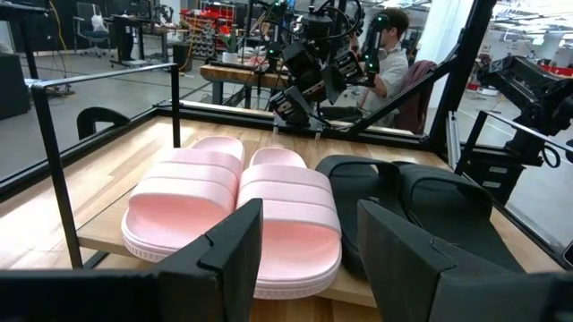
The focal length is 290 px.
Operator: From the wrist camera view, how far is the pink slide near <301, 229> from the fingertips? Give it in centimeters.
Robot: 12.9 centimetres
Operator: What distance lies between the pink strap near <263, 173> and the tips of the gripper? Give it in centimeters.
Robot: 16.6 centimetres
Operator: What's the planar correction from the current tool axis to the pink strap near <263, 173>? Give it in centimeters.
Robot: 3.4 centimetres to the left / 4.6 centimetres down
